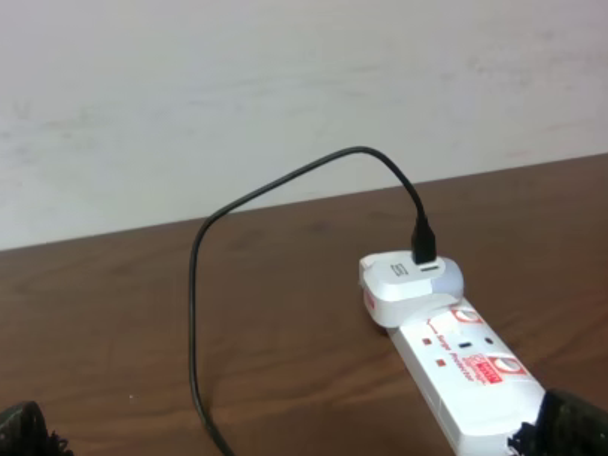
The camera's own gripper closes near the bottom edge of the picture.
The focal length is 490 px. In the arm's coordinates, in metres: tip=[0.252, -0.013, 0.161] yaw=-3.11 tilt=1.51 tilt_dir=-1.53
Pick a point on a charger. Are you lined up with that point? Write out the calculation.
Charger: at (401, 285)
Going straight down, the gripper lands: below the picture
Error right in the picture ≈ 0.071 m
Error up in the picture ≈ 0.231 m
Picture right, in the arm's axes = (cos(yaw), sin(yaw)) = (cos(-3.11), sin(-3.11)) = (-1.000, -0.032)
Picture up, in the arm's axes = (-sin(yaw), cos(yaw)) = (0.032, -1.000)
Move = error right · picture right + error up · picture up = 0.071 · (-1.000, -0.032) + 0.231 · (0.032, -1.000) = (-0.064, -0.233) m
Target = tip + move = (0.252, -0.013) + (-0.064, -0.233) = (0.188, -0.246) m
Length of the move = √((-0.064)² + (-0.233)²) = 0.242 m
Lined up (within 0.02 m)? 0.242 ≥ 0.02, so no
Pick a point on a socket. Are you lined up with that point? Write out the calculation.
Socket: at (464, 365)
Going straight down, the gripper lands: below the picture
Error right in the picture ≈ 0.099 m
Error up in the picture ≈ 0.173 m
Picture right, in the arm's axes = (cos(yaw), sin(yaw)) = (cos(-3.11), sin(-3.11)) = (-1.000, -0.032)
Picture up, in the arm's axes = (-sin(yaw), cos(yaw)) = (0.032, -1.000)
Move = error right · picture right + error up · picture up = 0.099 · (-1.000, -0.032) + 0.173 · (0.032, -1.000) = (-0.093, -0.176) m
Target = tip + move = (0.252, -0.013) + (-0.093, -0.176) = (0.159, -0.189) m
Length of the move = √((-0.093)² + (-0.176)²) = 0.199 m
Lined up (within 0.02 m)? 0.199 ≥ 0.02, so no
